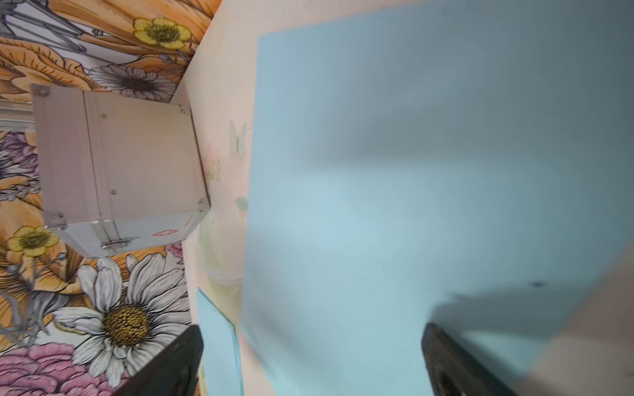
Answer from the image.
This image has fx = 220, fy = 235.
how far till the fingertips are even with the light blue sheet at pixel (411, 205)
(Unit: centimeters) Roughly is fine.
The along-axis distance from the fingertips to the light blue sheet at pixel (411, 205) works out to 3 centimeters.

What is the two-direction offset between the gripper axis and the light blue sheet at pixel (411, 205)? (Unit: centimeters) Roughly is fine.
To line the gripper up with the light blue sheet at pixel (411, 205) in its own frame, it should move 5 centimeters right and 4 centimeters up.

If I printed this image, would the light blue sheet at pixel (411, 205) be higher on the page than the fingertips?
Yes.

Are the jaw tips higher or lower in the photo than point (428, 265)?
The jaw tips are lower in the photo.

